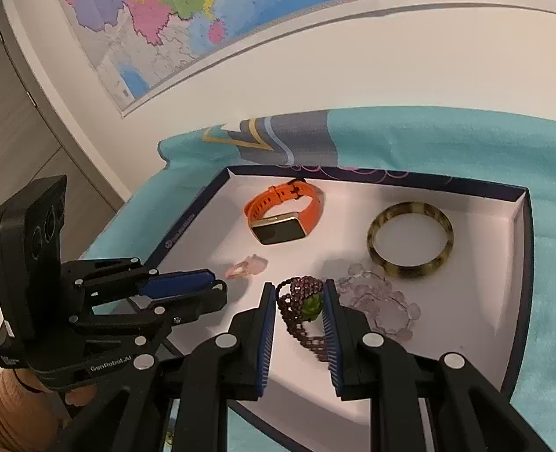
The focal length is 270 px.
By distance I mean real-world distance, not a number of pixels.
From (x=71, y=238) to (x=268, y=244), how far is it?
1356mm

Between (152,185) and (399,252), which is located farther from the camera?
(152,185)

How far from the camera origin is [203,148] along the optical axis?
43.6 cm

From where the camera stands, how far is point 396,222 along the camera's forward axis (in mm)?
185

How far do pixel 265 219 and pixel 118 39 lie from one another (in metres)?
0.488

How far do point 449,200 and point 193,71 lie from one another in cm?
37.4

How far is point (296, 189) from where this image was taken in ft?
0.815

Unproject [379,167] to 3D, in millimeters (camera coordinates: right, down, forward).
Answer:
(104, -61, 258)

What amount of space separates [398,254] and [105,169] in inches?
57.39

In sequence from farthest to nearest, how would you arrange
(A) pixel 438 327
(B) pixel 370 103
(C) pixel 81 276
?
1. (B) pixel 370 103
2. (C) pixel 81 276
3. (A) pixel 438 327

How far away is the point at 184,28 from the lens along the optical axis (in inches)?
10.92

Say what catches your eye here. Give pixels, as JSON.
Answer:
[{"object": "purple beaded bracelet", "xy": [301, 311]}, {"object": "clear bead bracelet", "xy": [383, 302]}]

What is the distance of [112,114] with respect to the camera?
0.649 m

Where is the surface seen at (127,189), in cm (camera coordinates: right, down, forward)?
(-82.1, -19.5, 129.5)

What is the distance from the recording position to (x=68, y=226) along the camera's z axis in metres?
1.069

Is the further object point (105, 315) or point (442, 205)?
point (442, 205)

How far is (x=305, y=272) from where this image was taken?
0.195 m

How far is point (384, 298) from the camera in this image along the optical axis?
0.151 meters
